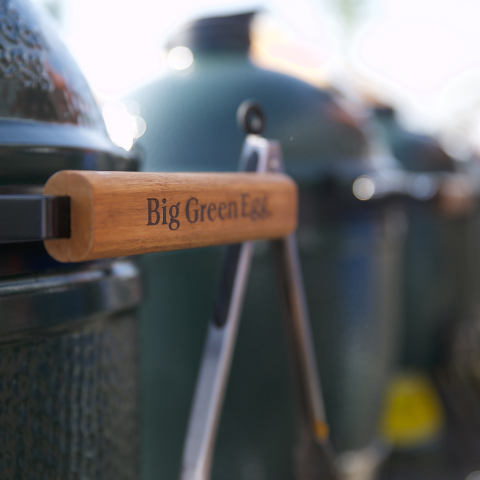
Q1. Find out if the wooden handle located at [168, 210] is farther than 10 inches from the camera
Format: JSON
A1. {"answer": true}

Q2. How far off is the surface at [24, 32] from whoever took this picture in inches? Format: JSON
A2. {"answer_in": 22.7}

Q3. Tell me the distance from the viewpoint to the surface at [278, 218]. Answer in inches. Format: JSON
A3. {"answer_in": 25.9}

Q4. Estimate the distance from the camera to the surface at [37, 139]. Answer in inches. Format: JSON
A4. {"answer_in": 21.8}

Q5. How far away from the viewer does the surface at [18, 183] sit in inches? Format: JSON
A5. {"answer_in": 21.3}

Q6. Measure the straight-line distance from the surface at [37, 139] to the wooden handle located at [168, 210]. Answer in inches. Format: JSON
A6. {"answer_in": 3.9}

